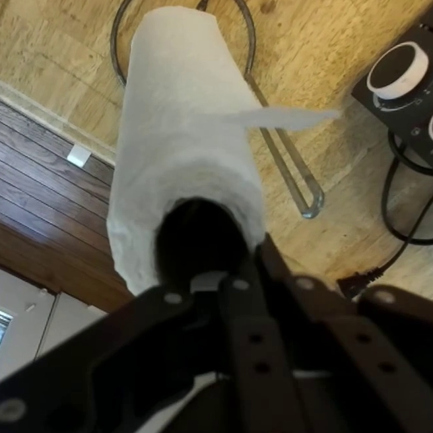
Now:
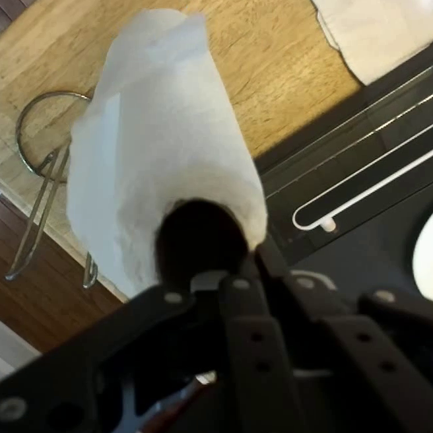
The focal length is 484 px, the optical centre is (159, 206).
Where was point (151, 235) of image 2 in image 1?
moved
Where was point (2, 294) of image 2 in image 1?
[123, 296]
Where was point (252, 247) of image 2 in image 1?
on the gripper
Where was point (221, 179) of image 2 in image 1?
moved
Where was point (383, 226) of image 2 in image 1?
out of view
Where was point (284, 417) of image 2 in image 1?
on the gripper
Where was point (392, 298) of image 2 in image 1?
on the gripper
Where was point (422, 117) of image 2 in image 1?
out of view
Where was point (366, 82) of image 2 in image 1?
out of view
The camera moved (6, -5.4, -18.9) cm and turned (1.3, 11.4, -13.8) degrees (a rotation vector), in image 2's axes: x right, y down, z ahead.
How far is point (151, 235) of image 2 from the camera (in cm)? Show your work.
Match in image 1: it moved, so can't triangulate
Depth by eye: about 16.0 cm
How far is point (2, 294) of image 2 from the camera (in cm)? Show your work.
Match in image 1: (123, 296)
Lens distortion: small
With the camera's turn undone = (123, 296) rotated by (-1.3, -11.4, 13.8) degrees = (1, 288)
Shift in y = 288 - 294 = -6 px, too small to triangulate
Depth by eye: about 189.4 cm
